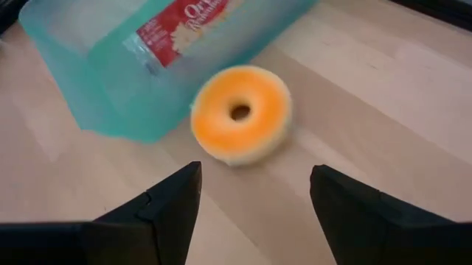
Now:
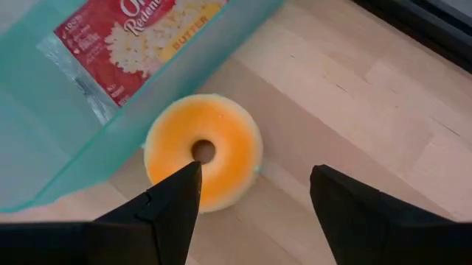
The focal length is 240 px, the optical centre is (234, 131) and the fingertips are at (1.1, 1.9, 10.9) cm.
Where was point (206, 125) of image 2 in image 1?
[244, 90]
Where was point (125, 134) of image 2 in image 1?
[177, 96]
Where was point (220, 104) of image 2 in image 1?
[258, 74]
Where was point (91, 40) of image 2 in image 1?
[161, 35]
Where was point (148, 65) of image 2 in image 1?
[202, 50]
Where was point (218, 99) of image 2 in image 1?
[257, 70]
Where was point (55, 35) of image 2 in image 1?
[136, 34]
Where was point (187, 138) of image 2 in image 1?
[228, 99]
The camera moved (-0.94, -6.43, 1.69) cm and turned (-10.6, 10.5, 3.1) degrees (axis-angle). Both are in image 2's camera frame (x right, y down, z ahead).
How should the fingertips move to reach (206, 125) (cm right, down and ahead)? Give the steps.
Match in image 1: (244, 90)
Lens distortion: small
With the camera's turn undone = (244, 90) rotated by (10.6, -10.5, -3.1) degrees = (195, 42)
Shift in y = 42 − 125 = -83 px
Pixels from centre = 42 − 131 = -89 px
Depth = (focal length × move down − pixels from centre × move ahead) ÷ shift = (240 × (-6.43) − (-89) × 1.69) ÷ (-83) = (-1543.2 − (-150.41)) ÷ (-83) = -1392.79 ÷ (-83) = 16.8 cm
Right of the camera = (x − centre x) × depth ÷ focal length = (206 − 234) × 16.8 ÷ 240 = -2.0 cm
Down from the camera = (y − centre y) × depth ÷ focal length = (125 − 131) × 16.8 ÷ 240 = -0.4 cm
Offset = (right, down, depth) − fingertips = (-2.0, -0.4, 16.8) − (1.1, 1.9, 10.9) = (-3.1, -2.3, 5.9) cm
Between the fingers? no
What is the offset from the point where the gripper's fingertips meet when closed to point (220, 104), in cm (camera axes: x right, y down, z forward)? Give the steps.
Match in image 1: (258, 74)
Lens distortion: small
With the camera's turn undone = (258, 74) rotated by (10.6, -10.5, -3.1) degrees = (209, 24)
Shift in y = 24 − 104 = -80 px
Pixels from centre = 24 − 131 = -107 px
Depth = (focal length × move down − pixels from centre × move ahead) ÷ shift = (240 × (-6.43) − (-107) × 1.69) ÷ (-80) = (-1543.2 − (-180.83)) ÷ (-80) = -1362.37 ÷ (-80) = 17.0 cm
Right of the camera = (x − centre x) × depth ÷ focal length = (220 − 234) × 17.0 ÷ 240 = -1.0 cm
Down from the camera = (y − centre y) × depth ÷ focal length = (104 − 131) × 17.0 ÷ 240 = -1.9 cm
Offset = (right, down, depth) − fingertips = (-1.0, -1.9, 17.0) − (1.1, 1.9, 10.9) = (-2.1, -3.8, 6.1) cm
Between the fingers? no
